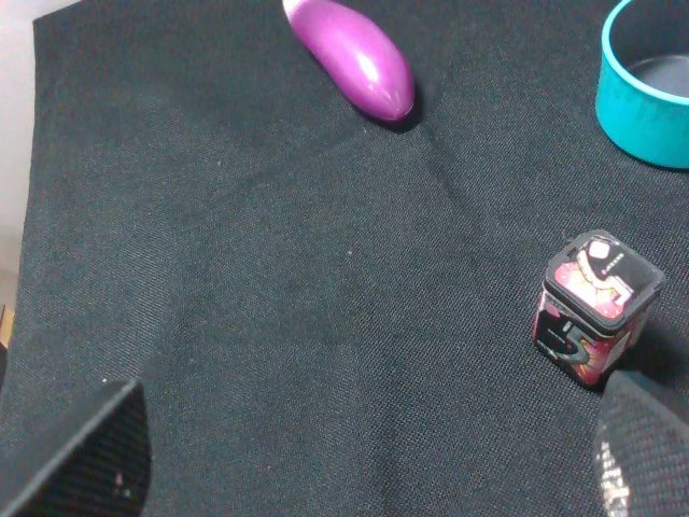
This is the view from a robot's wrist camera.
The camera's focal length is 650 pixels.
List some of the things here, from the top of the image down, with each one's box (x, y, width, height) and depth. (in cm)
- teal bowl: [596, 0, 93, 169]; 37.9 cm
- purple toy eggplant: [283, 0, 131, 122]; 45.4 cm

